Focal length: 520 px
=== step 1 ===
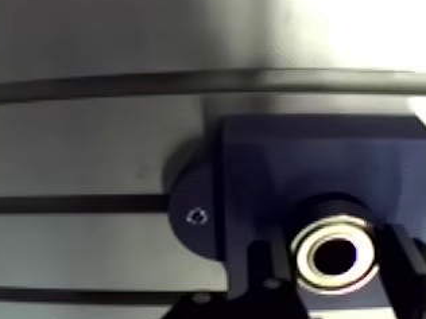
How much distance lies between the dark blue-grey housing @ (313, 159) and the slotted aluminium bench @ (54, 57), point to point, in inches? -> Approximately 4.0 in.
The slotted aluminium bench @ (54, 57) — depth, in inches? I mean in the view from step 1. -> It's about 7.2 in away.
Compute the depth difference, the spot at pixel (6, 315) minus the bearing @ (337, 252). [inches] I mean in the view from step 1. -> by 2.5 in
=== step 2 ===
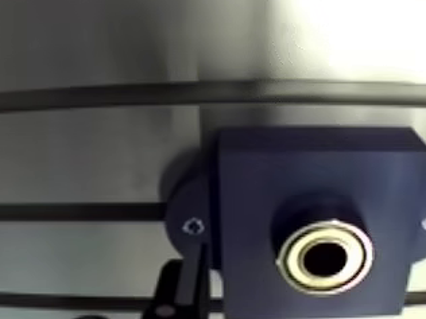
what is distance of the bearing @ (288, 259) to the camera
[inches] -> The depth is 7.1 in.
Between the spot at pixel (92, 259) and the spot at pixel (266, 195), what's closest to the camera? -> The spot at pixel (266, 195) is in front.
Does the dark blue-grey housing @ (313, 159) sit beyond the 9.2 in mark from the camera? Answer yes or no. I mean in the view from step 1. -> no
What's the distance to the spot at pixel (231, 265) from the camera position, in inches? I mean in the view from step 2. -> About 7.5 in.
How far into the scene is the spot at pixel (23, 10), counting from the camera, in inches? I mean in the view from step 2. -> Depth: 7.0 in.
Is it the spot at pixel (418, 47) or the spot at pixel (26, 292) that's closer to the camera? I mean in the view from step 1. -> Going with the spot at pixel (418, 47).
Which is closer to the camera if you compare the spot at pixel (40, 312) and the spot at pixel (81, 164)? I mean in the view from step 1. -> It looks like the spot at pixel (81, 164) is nearer.
